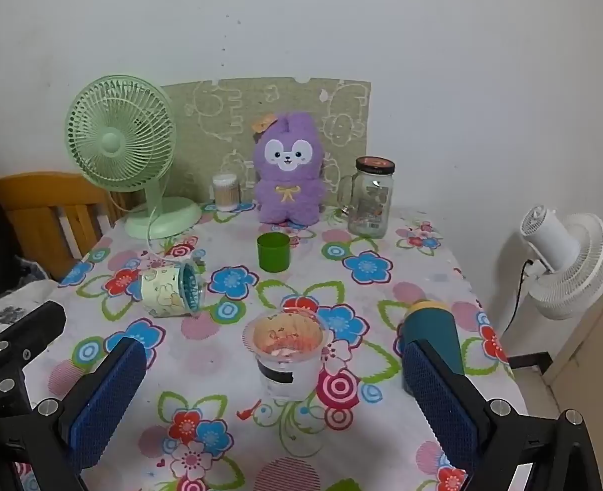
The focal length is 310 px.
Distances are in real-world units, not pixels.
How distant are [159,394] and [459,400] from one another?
0.31 meters

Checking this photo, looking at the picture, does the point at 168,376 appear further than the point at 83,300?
No

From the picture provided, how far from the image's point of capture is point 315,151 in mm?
577

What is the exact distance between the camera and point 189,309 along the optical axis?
36.4 centimetres

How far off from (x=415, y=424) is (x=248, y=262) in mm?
352

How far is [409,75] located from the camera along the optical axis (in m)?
0.55

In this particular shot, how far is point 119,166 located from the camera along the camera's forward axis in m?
0.44

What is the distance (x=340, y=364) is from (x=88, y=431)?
306mm

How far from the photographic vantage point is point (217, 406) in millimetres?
278

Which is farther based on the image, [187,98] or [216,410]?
[187,98]

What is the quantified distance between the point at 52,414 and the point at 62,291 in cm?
49.0

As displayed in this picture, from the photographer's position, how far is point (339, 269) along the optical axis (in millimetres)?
490

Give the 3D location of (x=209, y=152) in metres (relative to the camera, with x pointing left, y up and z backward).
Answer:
(0.203, 0.209, -0.642)

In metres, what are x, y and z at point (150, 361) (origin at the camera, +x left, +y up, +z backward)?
(0.178, -0.140, -0.317)

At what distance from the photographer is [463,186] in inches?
26.20

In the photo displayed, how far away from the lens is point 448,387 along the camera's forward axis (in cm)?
8.1

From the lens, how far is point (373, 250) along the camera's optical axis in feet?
1.78

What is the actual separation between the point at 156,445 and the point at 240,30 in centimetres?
69.0

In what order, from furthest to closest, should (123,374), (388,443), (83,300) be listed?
(83,300)
(388,443)
(123,374)

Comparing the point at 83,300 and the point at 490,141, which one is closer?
the point at 83,300

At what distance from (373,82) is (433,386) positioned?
24.26 inches

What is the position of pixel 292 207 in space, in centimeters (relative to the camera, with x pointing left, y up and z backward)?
(1.7, 7.3, -58.6)

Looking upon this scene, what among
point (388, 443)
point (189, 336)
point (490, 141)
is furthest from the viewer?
point (490, 141)
